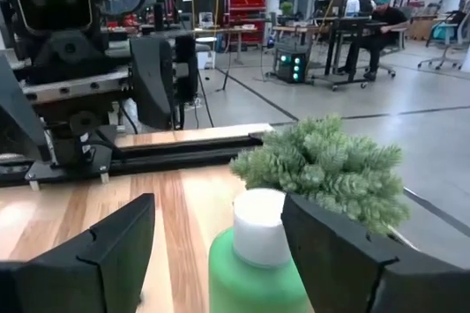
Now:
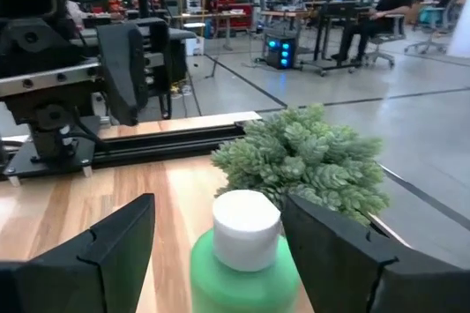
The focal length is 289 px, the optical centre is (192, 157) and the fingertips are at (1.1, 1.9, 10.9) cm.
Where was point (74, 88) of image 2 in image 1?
[104, 96]
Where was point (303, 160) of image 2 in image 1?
[323, 168]
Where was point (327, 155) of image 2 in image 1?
[346, 165]
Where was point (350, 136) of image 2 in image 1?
[369, 146]
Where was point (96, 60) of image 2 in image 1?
[126, 70]
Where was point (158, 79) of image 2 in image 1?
[180, 90]
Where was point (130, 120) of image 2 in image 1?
[166, 125]
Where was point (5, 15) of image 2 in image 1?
[47, 27]
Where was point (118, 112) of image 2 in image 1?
[150, 119]
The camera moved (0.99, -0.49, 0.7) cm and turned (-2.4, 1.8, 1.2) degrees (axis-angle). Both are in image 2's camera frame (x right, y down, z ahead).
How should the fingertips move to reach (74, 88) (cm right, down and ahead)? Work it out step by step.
In image 1: (104, 96)
Lens distortion: small
Corrected for the turn = (104, 96) rotated by (2.4, -1.8, -1.2) degrees = (92, 85)
Disparity in x = 92 - 74 = 18 px
Pixels from centre = 92 - 192 = -100 px
Depth = (focal length * move right - pixels from centre * move ahead) / disparity = (289 * 0.99 - (-100) * 0.7) / 18 = (286.11 - (-70)) / 18 = 356.11 / 18 = 19.8 cm
Right of the camera = (x - centre x) * depth / focal length = (74 - 192) * 19.8 / 289 = -8.1 cm
Down from the camera = (y - centre y) * depth / focal length = (88 - 157) * 19.8 / 289 = -4.7 cm
Offset = (right, down, depth) - fingertips = (-8.1, -4.7, 19.8) - (1.1, 1.9, 10.9) = (-9.2, -6.6, 8.9) cm
Between the fingers? no
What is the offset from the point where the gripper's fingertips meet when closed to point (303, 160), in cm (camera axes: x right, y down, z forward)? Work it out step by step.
In image 1: (323, 168)
Lens distortion: small
Corrected for the turn = (323, 168) rotated by (2.4, -1.8, -1.2) degrees = (312, 153)
Disparity in x = 312 - 303 = 9 px, too small to triangulate
Estimated depth ≈ 22.6 cm
Right of the camera = (x - centre x) * depth / focal length = (303 - 192) * 22.6 / 289 = 8.7 cm
Down from the camera = (y - centre y) * depth / focal length = (160 - 157) * 22.6 / 289 = 0.2 cm
Offset = (right, down, depth) - fingertips = (8.7, 0.2, 22.6) - (1.1, 1.9, 10.9) = (7.6, -1.7, 11.7) cm
Between the fingers? no
